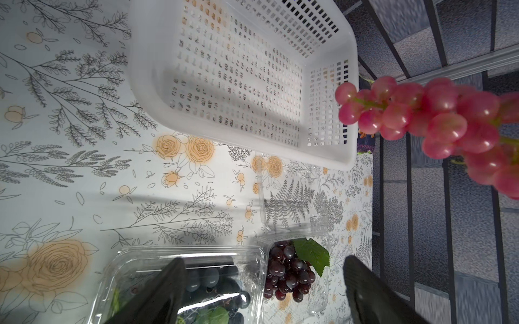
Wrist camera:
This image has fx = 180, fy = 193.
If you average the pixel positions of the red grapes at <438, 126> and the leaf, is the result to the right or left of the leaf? Right
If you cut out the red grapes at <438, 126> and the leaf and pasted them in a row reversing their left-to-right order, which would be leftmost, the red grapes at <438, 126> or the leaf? The red grapes
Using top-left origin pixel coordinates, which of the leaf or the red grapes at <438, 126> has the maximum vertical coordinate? The leaf
